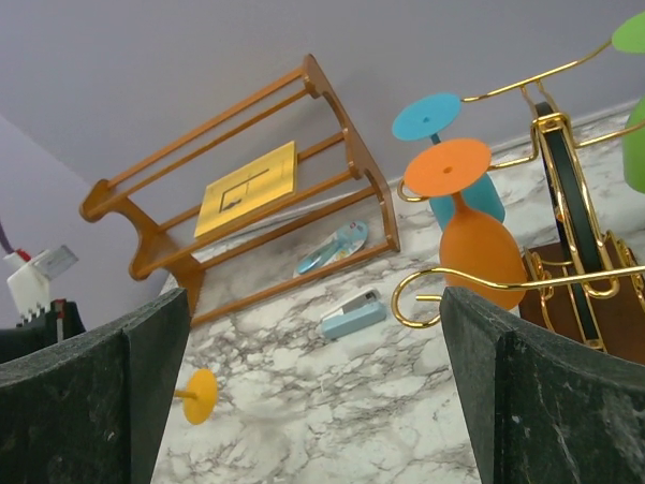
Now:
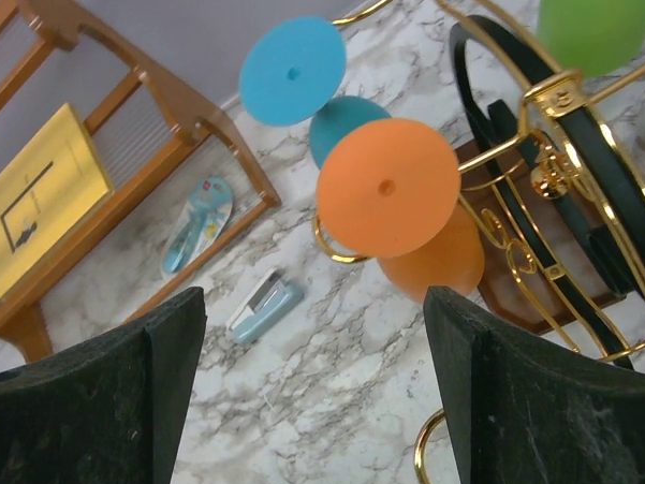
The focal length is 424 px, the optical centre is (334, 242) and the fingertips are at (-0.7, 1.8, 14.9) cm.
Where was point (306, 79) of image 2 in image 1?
[431, 122]
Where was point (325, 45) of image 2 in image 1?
[450, 107]
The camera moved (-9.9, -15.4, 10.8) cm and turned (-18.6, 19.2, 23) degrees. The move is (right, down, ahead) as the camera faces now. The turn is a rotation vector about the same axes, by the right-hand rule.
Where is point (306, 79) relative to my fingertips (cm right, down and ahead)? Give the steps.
In image 1: (431, 122)
Lens distortion: small
Corrected for the turn = (431, 122) rotated by (18.6, -19.2, -23) degrees = (199, -50)
Parallax in y = -50 - 79 = -129 px
Pixels from centre = -50 - 242 = -292 px
Depth = (focal length * move down - pixels from centre * move ahead) / parallax = (424 * (-15.4) - (-292) * 10.8) / (-129) = (-6529.6 - (-3153.6)) / (-129) = -3376 / (-129) = 26.2 cm
Right of the camera = (x - centre x) * depth / focal length = (306 - 334) * 26.2 / 424 = -1.7 cm
Down from the camera = (y - centre y) * depth / focal length = (79 - 242) * 26.2 / 424 = -10.1 cm
From the fingertips = (right, down, depth) - fingertips = (-1.7, -10.1, 26.2) - (-0.7, 1.8, 14.9) = (-1.0, -11.9, 11.3) cm
Would the fingertips close on that exact spot? no
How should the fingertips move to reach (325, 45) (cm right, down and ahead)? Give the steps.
In image 1: (450, 107)
Lens distortion: small
Corrected for the turn = (450, 107) rotated by (18.6, -19.2, -23) degrees = (212, -76)
Parallax in y = -76 - 45 = -121 px
Pixels from centre = -76 - 242 = -318 px
Depth = (focal length * move down - pixels from centre * move ahead) / parallax = (424 * (-15.4) - (-318) * 10.8) / (-121) = (-6529.6 - (-3434.4)) / (-121) = -3095.2 / (-121) = 25.6 cm
Right of the camera = (x - centre x) * depth / focal length = (325 - 334) * 25.6 / 424 = -0.5 cm
Down from the camera = (y - centre y) * depth / focal length = (45 - 242) * 25.6 / 424 = -11.9 cm
From the fingertips = (right, down, depth) - fingertips = (-0.5, -11.9, 25.6) - (-0.7, 1.8, 14.9) = (0.2, -13.7, 10.7) cm
Would the fingertips close on that exact spot? no
